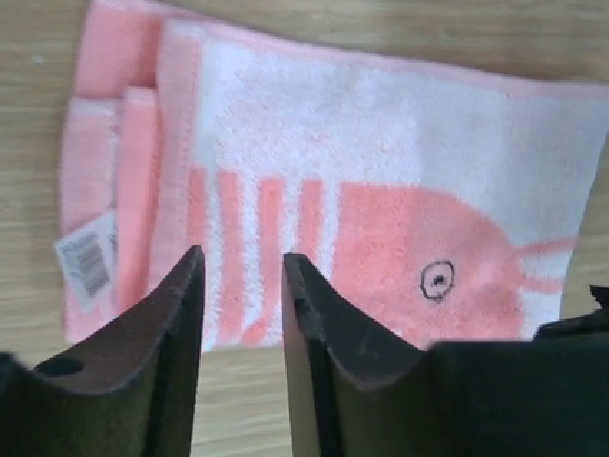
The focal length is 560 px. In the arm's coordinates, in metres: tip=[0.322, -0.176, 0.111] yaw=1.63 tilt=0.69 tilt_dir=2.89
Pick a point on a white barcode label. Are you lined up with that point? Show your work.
White barcode label: at (88, 249)
Spot straight below the gripper: (200, 195)
Gap right in the image ~ -0.043 m
Gap up in the image ~ -0.018 m
Image right, in the arm's axes = (cos(yaw), sin(yaw)) = (cos(1.63), sin(1.63)) = (-0.059, 0.998)
Image up, in the arm's axes = (-sin(yaw), cos(yaw)) = (-0.998, -0.059)
Move = gap right * image right + gap up * image up = -0.043 * (-0.059, 0.998) + (-0.018) * (-0.998, -0.059) = (0.021, -0.042) m
Goal = tip + move = (0.322, -0.176) + (0.021, -0.042) = (0.343, -0.218) m
Length of the move = sqrt(0.021**2 + (-0.042)**2) = 0.047 m
Lined up (within 0.02 m)? 0.047 >= 0.02, so no
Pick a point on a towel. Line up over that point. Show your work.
Towel: at (432, 185)
Spot straight below the gripper: (200, 195)
Gap right in the image ~ 0.104 m
Gap up in the image ~ -0.001 m
Image right, in the arm's axes = (cos(yaw), sin(yaw)) = (cos(1.63), sin(1.63)) = (-0.059, 0.998)
Image up, in the arm's axes = (-sin(yaw), cos(yaw)) = (-0.998, -0.059)
Move = gap right * image right + gap up * image up = 0.104 * (-0.059, 0.998) + (-0.001) * (-0.998, -0.059) = (-0.005, 0.104) m
Goal = tip + move = (0.322, -0.176) + (-0.005, 0.104) = (0.317, -0.072) m
Length of the move = sqrt((-0.005)**2 + 0.104**2) = 0.104 m
Lined up to begin with (within 0.02 m)? 0.104 >= 0.02, so no
